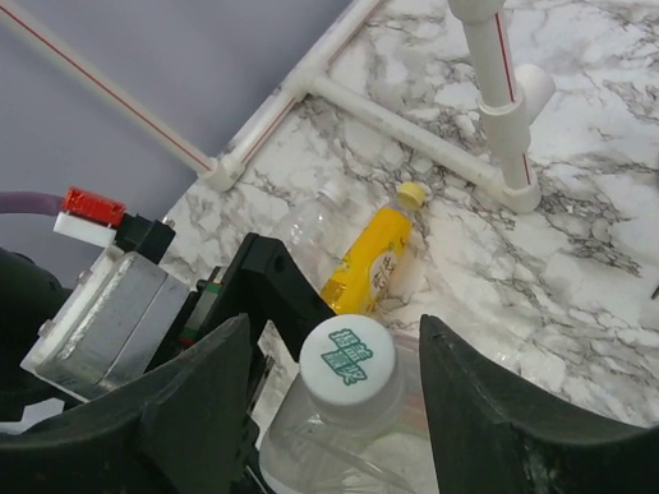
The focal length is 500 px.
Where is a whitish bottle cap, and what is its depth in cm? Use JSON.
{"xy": [350, 373], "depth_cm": 14.4}
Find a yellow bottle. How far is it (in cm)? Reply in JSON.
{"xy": [353, 289], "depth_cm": 48.0}
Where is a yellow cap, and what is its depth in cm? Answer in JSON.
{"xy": [409, 193], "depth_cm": 53.9}
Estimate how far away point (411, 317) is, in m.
0.520
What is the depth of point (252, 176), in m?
0.700
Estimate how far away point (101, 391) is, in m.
0.167
